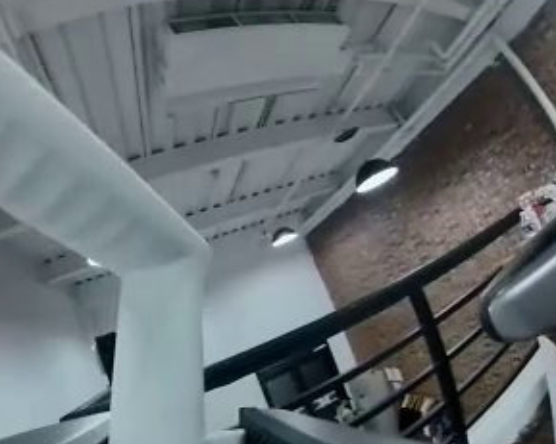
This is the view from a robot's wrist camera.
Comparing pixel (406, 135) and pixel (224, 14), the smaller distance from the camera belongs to pixel (224, 14).
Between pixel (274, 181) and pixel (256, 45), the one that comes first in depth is pixel (256, 45).
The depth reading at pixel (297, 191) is 19.1 feet.
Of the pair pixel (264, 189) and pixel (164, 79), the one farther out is pixel (264, 189).
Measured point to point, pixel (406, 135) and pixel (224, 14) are 11.4 feet apart.
